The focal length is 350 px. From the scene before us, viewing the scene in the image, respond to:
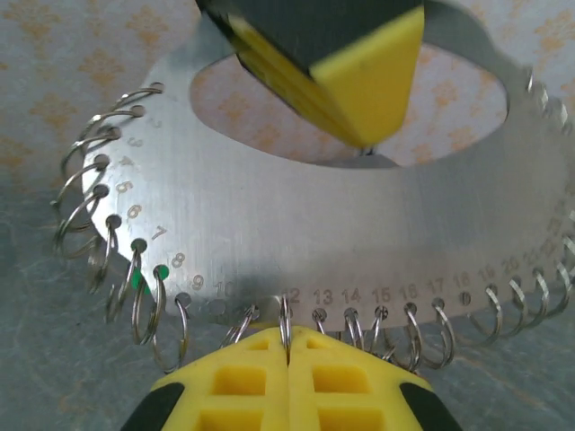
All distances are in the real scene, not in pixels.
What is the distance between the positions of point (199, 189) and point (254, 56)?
48mm

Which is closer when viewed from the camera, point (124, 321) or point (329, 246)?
point (329, 246)

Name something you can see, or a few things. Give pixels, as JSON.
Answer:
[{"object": "keyring", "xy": [286, 325]}]

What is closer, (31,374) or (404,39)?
(404,39)

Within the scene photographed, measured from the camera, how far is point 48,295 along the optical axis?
355 millimetres

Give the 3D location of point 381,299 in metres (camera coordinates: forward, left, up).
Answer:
(0.109, -0.028, -0.027)

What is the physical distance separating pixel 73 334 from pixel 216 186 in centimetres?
30.0

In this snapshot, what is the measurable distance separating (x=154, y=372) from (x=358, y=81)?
301mm

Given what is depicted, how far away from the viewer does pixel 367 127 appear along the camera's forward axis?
0.373 feet

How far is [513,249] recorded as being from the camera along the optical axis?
0.383 feet

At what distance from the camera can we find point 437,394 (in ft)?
1.031

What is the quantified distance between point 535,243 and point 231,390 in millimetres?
110

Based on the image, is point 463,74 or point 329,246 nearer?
point 329,246

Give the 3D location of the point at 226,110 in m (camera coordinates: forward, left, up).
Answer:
(0.643, 0.118, 0.186)

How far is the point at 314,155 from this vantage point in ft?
2.589

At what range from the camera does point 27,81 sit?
491 millimetres

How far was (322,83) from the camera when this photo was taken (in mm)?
96

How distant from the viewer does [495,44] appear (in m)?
0.562
